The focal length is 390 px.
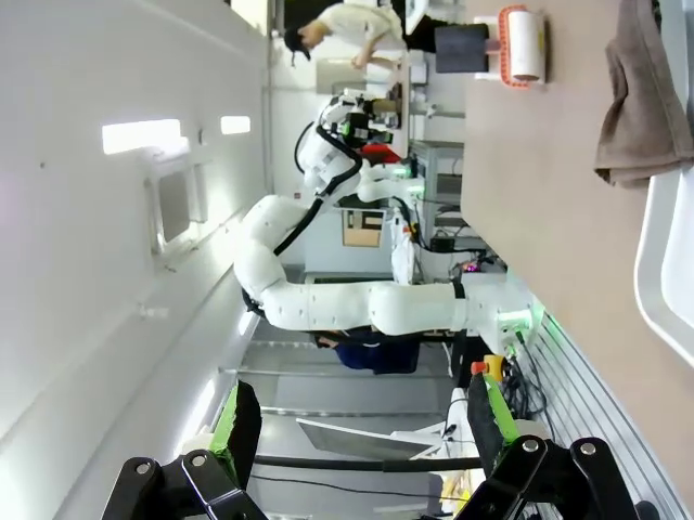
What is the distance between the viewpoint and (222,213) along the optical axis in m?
3.898

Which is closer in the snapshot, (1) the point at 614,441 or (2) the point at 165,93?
(1) the point at 614,441

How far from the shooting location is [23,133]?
1.264m

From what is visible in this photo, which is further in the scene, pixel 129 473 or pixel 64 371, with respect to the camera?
pixel 64 371

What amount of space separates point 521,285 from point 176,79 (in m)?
2.949

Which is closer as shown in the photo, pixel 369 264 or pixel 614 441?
pixel 614 441

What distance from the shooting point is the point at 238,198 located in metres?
4.360

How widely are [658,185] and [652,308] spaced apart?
0.353ft

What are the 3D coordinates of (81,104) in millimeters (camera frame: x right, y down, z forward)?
(-1417, -871, 1658)

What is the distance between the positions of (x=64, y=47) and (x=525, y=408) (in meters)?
2.427

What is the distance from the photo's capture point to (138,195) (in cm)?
232.5

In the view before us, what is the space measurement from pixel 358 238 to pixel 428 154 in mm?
1316

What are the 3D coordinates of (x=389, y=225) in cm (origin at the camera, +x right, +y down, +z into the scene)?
(36.0, -34.7, 329.6)

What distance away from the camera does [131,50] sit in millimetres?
2027

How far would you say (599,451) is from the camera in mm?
83

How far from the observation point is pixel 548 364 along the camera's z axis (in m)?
0.770

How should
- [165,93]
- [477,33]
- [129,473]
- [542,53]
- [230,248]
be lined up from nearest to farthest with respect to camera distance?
[129,473] < [542,53] < [477,33] < [165,93] < [230,248]

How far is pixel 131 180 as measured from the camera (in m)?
2.237

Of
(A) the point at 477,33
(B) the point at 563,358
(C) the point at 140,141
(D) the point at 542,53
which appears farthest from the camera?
(C) the point at 140,141

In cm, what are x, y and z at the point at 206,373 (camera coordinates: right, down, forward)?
(-128.9, 97.4, 340.5)

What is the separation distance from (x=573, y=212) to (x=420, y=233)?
1.984 metres

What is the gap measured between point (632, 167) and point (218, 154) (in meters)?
3.872

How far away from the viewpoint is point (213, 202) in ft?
11.889
